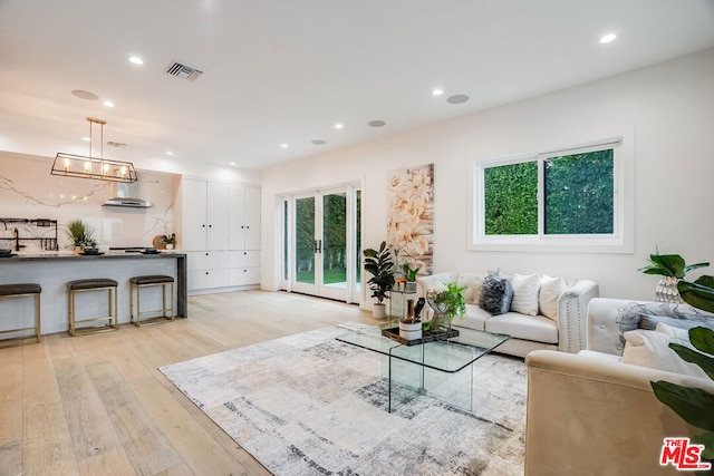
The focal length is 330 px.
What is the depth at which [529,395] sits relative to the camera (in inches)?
53.9

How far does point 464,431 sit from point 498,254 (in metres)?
2.51

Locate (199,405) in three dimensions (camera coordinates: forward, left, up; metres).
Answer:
(2.41, 1.15, -1.22)

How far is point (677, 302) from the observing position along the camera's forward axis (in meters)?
2.74

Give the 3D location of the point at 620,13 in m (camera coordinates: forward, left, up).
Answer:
(2.44, -1.95, 1.66)

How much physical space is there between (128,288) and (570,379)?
213 inches

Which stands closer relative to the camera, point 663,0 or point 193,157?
point 663,0

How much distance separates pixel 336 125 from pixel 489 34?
8.46ft

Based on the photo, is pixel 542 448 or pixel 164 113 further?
pixel 164 113

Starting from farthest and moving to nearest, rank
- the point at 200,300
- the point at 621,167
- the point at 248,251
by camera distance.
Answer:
the point at 248,251 > the point at 200,300 > the point at 621,167

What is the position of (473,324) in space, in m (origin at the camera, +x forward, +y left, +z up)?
(3.38, -1.19, -0.89)

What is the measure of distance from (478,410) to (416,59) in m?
2.99

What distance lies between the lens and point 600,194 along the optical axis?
3.57 metres

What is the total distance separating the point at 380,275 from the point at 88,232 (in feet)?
18.4

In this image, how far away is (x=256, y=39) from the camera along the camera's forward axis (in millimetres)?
2783

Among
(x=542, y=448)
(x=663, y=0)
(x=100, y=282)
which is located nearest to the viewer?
(x=542, y=448)

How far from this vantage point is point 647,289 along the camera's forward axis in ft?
10.4

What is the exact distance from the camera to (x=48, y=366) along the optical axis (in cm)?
313

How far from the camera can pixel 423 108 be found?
4.21 meters

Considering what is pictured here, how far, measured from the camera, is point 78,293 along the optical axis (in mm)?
4352

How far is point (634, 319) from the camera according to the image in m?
2.14

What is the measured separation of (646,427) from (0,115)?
7118 mm

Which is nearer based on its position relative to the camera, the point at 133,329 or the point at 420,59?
the point at 420,59
